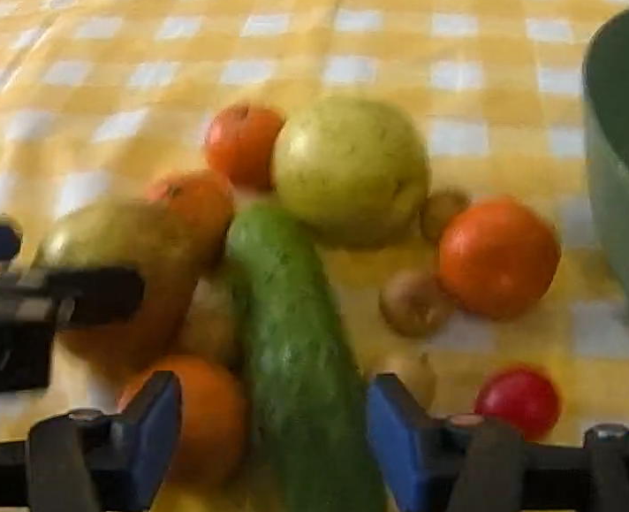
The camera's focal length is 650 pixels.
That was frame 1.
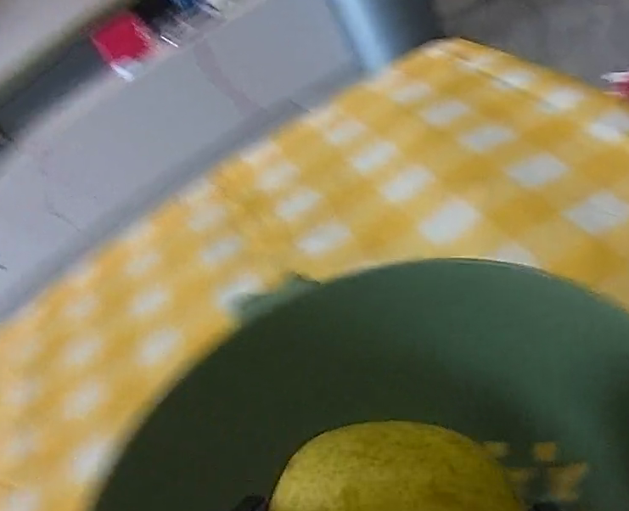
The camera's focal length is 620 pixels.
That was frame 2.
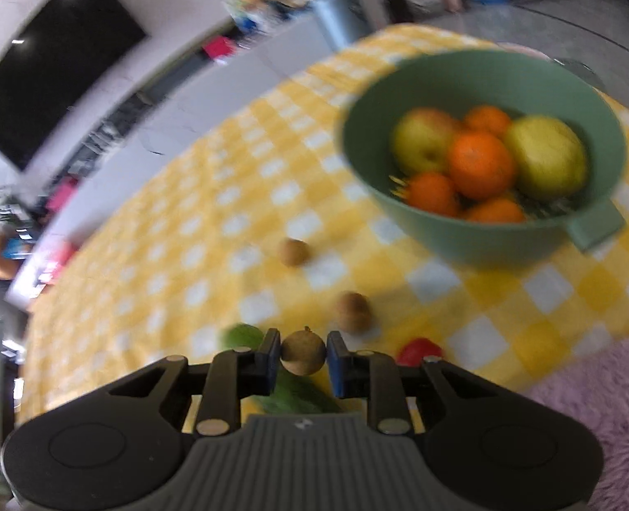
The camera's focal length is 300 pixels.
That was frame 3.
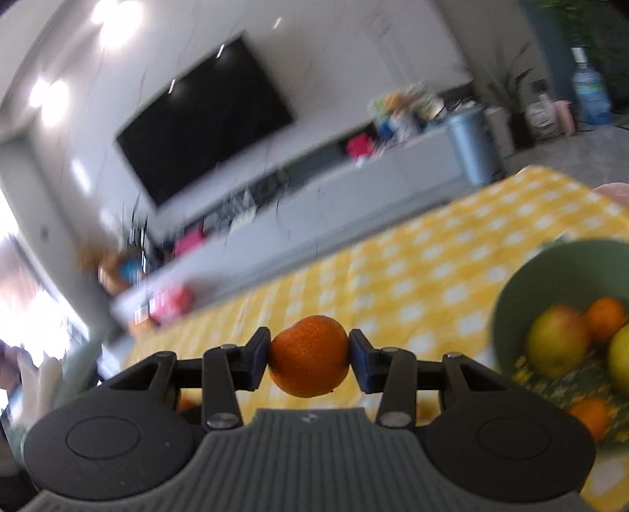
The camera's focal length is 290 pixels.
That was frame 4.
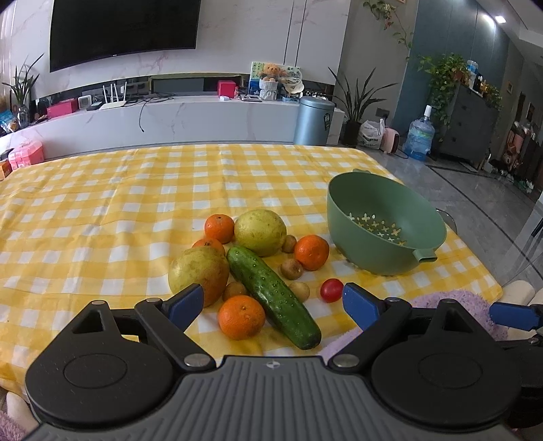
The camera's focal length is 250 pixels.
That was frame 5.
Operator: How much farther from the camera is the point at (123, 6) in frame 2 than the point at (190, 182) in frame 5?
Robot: 120.4 centimetres.
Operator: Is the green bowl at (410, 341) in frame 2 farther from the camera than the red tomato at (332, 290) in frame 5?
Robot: Nope.
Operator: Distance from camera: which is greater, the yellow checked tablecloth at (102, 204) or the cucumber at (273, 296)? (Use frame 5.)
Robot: The yellow checked tablecloth.
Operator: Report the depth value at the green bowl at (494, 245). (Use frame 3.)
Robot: 12.5 centimetres.
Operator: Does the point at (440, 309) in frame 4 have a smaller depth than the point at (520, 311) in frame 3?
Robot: Nope.
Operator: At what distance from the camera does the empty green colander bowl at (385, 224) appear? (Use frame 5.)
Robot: 43.5 centimetres.
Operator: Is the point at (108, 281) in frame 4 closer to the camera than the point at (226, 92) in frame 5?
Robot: Nope.
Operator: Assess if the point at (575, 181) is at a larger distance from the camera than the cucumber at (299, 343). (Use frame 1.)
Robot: Yep.
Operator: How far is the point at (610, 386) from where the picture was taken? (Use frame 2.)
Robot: 16.8 centimetres.
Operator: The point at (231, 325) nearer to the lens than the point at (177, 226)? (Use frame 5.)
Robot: Yep.
